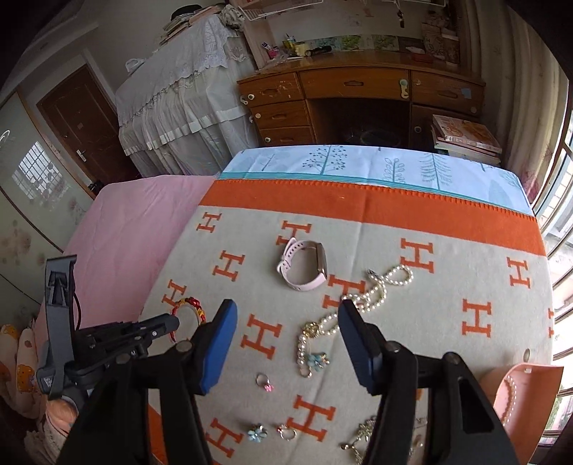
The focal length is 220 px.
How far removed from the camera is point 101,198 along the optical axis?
3.843 feet

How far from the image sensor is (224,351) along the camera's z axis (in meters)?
0.092

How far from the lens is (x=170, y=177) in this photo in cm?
83.7

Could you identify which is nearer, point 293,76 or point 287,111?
point 293,76

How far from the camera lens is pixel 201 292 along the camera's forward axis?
1.009ft

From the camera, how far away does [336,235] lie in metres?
0.293

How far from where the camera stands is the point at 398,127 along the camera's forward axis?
90.0 cm

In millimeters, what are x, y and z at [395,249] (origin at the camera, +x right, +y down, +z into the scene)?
(138, 4, 255)

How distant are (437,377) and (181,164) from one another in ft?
5.680

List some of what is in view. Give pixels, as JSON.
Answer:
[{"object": "pearl necklace", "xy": [362, 300]}]

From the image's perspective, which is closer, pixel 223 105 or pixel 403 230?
pixel 403 230

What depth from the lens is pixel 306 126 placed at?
101.4cm

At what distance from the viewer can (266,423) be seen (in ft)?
0.603

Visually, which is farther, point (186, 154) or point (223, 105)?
point (186, 154)

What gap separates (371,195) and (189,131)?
1.305m

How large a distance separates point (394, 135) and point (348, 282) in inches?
44.30

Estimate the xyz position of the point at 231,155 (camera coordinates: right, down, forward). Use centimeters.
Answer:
(-35.5, -57.7, 127.8)

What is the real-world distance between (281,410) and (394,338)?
0.478 ft
